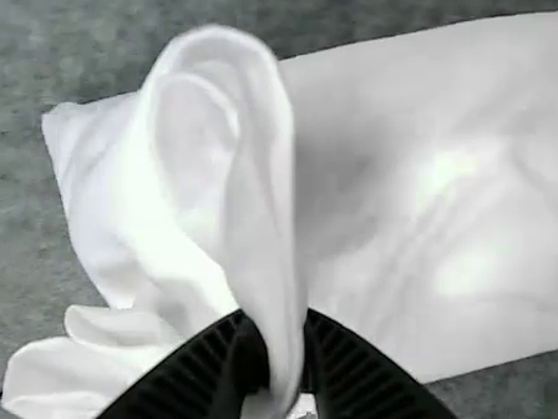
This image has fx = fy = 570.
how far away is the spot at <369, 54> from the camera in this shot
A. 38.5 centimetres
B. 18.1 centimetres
B
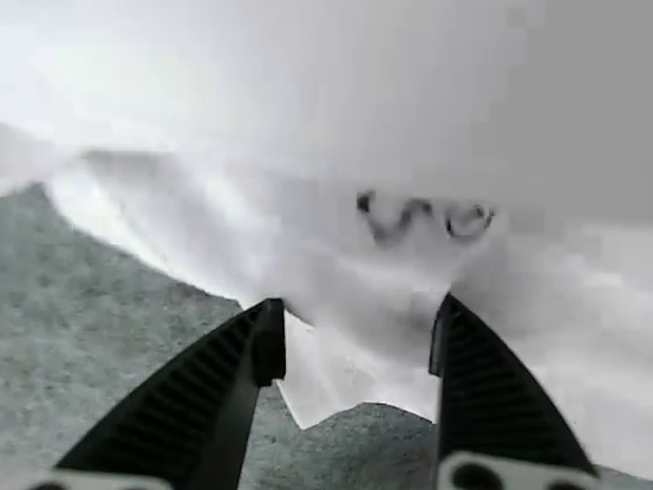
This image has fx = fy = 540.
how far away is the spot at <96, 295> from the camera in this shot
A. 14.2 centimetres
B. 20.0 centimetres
A
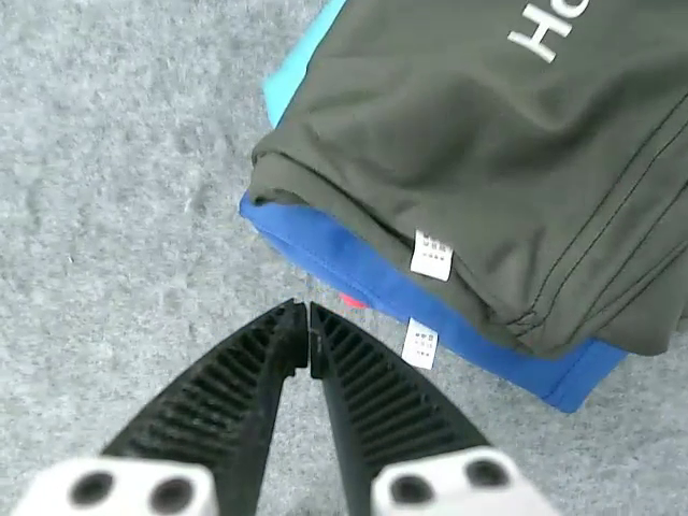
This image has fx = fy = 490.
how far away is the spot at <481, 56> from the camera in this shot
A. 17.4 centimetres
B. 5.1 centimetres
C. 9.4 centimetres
A
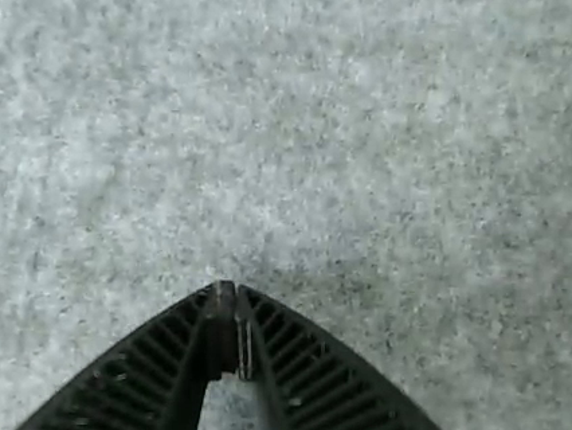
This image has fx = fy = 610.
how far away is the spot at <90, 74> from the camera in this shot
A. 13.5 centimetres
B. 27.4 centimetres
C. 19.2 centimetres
A
